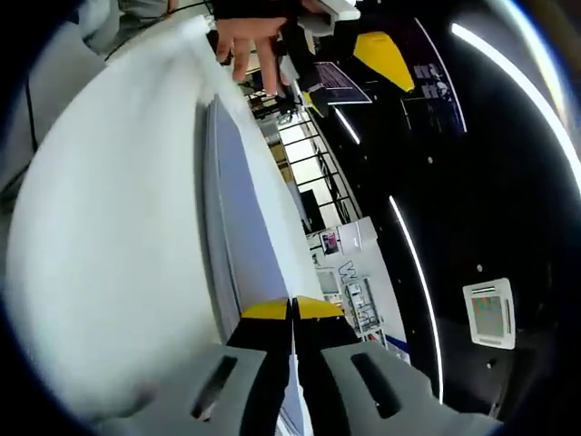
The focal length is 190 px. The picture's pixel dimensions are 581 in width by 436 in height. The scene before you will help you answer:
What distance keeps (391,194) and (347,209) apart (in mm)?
2063

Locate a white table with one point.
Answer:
[100, 236]

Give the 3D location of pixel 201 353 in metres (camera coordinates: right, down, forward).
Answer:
(-0.042, 0.065, 0.065)

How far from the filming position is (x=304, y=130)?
5.78 meters

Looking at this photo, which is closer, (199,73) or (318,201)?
(199,73)

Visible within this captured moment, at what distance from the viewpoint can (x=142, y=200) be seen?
0.217ft

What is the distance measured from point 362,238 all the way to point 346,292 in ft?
5.37

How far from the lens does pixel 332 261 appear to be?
17.152 feet

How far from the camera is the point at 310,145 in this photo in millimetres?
5781

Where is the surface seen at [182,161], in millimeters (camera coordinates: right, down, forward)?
(-71, -35, 107)

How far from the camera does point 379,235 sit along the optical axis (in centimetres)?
505.5

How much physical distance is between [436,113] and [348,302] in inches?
197.02

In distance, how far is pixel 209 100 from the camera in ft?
0.61

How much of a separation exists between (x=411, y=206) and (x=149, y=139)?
3.75 metres

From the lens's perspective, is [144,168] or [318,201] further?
[318,201]

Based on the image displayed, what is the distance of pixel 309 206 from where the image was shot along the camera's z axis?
569.8 cm

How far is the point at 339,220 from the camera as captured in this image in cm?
563.0

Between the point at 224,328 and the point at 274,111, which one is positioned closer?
the point at 224,328
